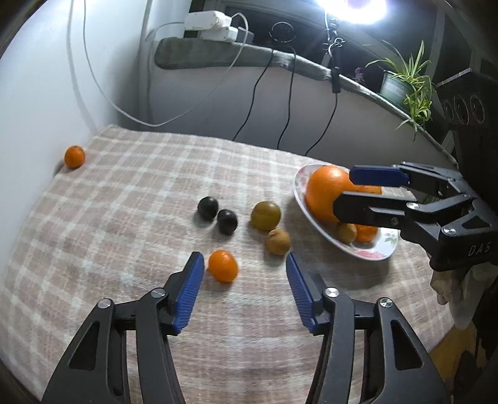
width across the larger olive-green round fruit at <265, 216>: 32 mm
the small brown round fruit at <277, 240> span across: 25 mm
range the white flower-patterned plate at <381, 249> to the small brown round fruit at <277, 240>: 145 mm
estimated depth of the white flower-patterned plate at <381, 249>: 196 mm
